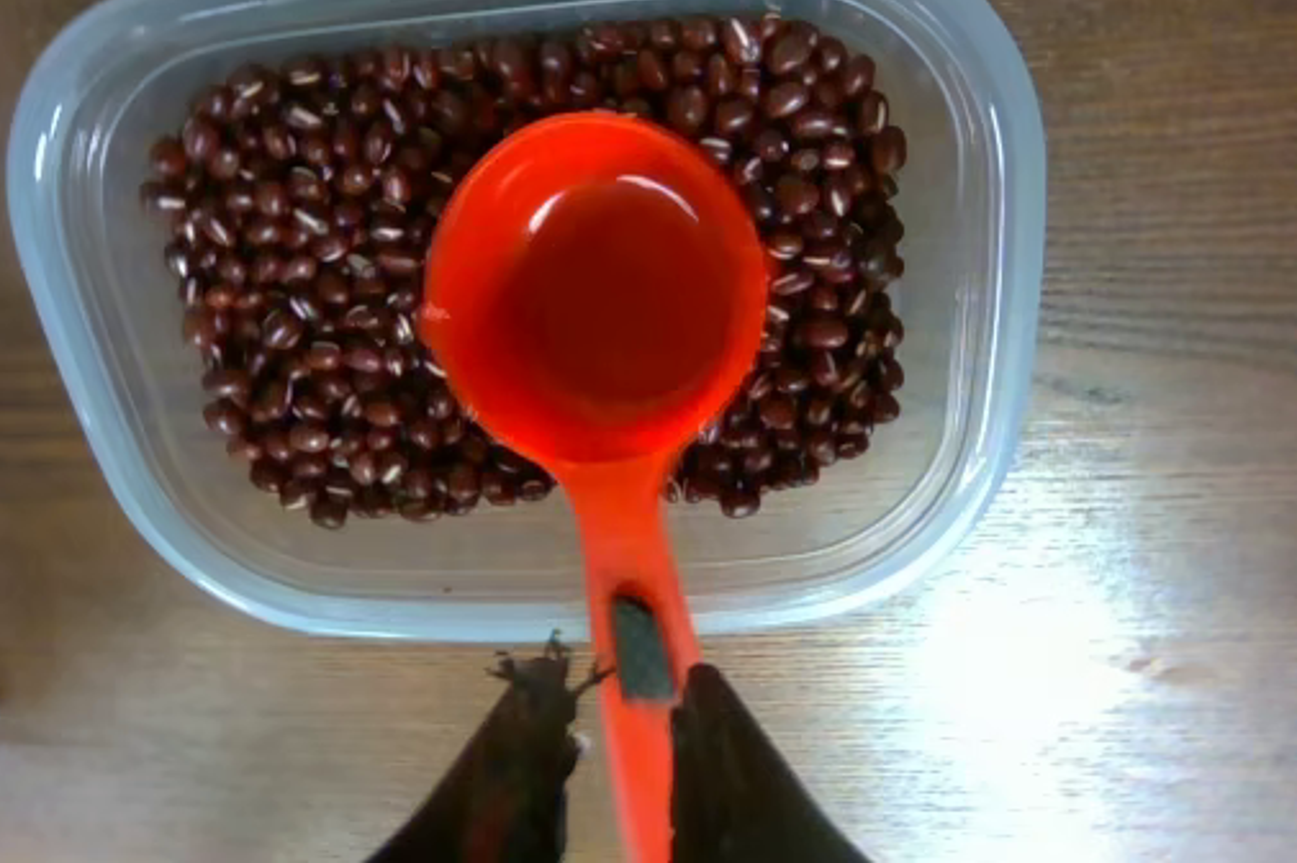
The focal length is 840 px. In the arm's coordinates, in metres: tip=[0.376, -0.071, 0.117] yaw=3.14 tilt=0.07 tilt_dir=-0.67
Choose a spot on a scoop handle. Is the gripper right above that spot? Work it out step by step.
Scoop handle: pixel (622, 543)
Spot straight below the gripper: (647, 491)
Error right in the picture ≈ -0.004 m
Error up in the picture ≈ -0.008 m
Picture right, in the arm's axes = (cos(yaw), sin(yaw)) = (cos(3.14), sin(3.14)) = (-1.000, 0.002)
Picture up, in the arm's axes = (-sin(yaw), cos(yaw)) = (-0.002, -1.000)
Move = error right * picture right + error up * picture up = -0.004 * (-1.000, 0.002) + (-0.008) * (-0.002, -1.000) = (0.004, 0.008) m
Goal = tip + move = (0.376, -0.071) + (0.004, 0.008) = (0.380, -0.063) m
Distance to move = sqrt(0.004^2 + 0.008^2) = 0.009 m
Lined up (within 0.02 m)? 0.009 < 0.02, so yes
